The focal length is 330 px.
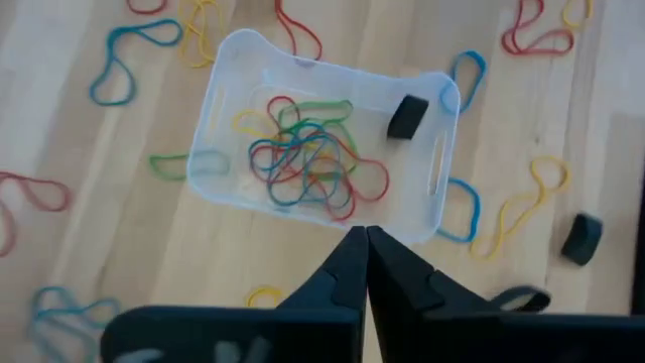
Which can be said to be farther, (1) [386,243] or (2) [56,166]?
(2) [56,166]

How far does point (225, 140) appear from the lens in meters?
0.33

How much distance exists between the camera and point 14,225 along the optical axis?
305 mm

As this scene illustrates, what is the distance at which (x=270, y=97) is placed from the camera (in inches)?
13.09

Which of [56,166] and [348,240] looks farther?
[56,166]

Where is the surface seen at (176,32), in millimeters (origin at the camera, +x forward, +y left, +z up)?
(336, 154, 159)

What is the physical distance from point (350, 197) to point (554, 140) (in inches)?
9.03

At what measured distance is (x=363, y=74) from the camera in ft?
1.12

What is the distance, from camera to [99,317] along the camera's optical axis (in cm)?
29.9

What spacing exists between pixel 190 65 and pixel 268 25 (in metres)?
0.09

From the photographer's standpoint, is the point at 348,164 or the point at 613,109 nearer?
the point at 348,164

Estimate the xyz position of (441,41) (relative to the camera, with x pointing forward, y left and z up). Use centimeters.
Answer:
(35.2, -12.6, 15.6)

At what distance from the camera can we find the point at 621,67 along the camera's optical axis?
360 millimetres

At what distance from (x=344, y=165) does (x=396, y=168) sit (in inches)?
2.11

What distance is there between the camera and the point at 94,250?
30.6 centimetres

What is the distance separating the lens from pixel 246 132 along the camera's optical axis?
326 millimetres

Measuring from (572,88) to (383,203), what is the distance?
0.25 meters
